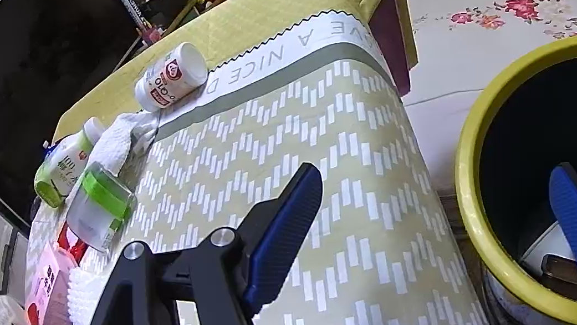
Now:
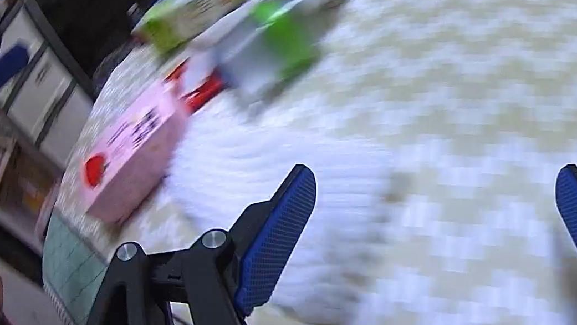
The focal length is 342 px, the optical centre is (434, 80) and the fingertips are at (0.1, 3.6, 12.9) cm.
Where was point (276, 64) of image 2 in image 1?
[108, 218]
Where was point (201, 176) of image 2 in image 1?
[88, 315]
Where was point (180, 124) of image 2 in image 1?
[66, 275]
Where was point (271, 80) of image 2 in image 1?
[109, 232]
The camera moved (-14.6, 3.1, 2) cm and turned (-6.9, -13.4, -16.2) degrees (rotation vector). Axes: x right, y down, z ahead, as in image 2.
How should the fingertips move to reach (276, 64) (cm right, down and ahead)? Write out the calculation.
Same point in image 1: (108, 218)
Lens distortion: too large to triangulate
Depth by eye ≈ 22.2 cm
Right of the camera ≈ -11.1 cm
Down from the camera ≈ -1.1 cm
Offset = (right, down, depth) − fingertips = (-11.1, -1.1, 22.2) − (0.1, 3.6, 12.9) = (-11.2, -4.7, 9.3) cm
Between the fingers? no
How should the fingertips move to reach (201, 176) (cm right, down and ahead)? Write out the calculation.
Same point in image 1: (88, 315)
Lens distortion: too large to triangulate
Depth by eye ≈ 16.8 cm
Right of the camera ≈ -14.4 cm
Down from the camera ≈ 5.9 cm
Offset = (right, down, depth) − fingertips = (-14.4, 5.9, 16.8) − (0.1, 3.6, 12.9) = (-14.5, 2.3, 3.9) cm
Between the fingers? no
